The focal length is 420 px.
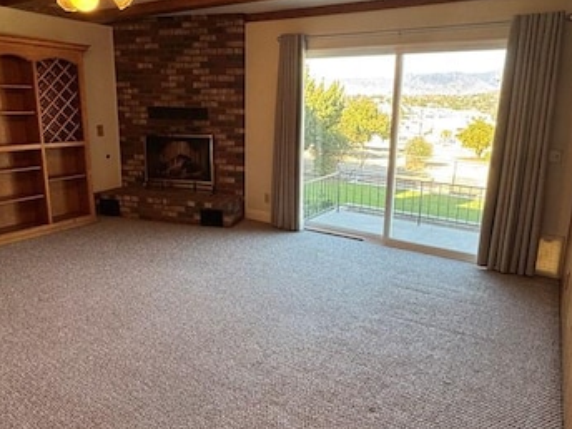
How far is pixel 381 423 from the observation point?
2.05 meters

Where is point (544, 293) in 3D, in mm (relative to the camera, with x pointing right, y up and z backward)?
(2056, -619, -3430)

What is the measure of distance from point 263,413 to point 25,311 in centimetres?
197

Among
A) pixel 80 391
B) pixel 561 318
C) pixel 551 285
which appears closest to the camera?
pixel 80 391

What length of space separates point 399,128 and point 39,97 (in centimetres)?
389

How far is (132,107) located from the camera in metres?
5.45

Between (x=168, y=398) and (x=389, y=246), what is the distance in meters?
2.91

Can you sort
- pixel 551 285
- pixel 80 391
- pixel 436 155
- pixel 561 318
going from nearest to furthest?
pixel 80 391 → pixel 561 318 → pixel 551 285 → pixel 436 155

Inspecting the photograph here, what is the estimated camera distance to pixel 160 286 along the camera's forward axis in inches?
135

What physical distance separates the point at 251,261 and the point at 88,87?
3.21 meters

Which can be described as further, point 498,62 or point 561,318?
point 498,62

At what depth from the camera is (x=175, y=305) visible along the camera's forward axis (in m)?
3.12

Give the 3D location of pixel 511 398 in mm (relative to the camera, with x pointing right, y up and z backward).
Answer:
(1156, -940, -2239)

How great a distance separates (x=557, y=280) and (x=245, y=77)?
12.4 feet

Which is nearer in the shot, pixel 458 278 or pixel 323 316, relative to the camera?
pixel 323 316

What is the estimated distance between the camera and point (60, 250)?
13.8ft

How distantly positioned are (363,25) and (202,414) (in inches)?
146

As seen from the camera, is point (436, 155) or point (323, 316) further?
point (436, 155)

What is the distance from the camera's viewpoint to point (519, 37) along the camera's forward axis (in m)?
3.39

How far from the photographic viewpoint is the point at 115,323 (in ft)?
9.34

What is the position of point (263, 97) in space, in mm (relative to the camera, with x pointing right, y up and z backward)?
(-277, 1396, -4876)

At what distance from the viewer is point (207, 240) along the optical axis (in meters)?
4.57

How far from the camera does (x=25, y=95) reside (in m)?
4.54
